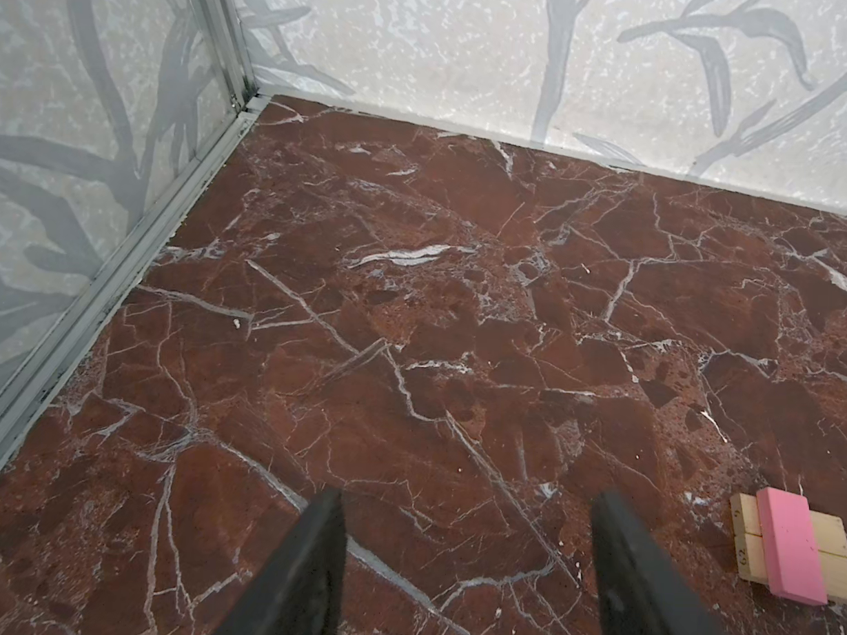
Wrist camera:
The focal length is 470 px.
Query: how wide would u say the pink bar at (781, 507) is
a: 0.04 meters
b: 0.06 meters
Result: a
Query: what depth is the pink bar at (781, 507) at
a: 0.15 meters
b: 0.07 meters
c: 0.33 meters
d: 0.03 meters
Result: c
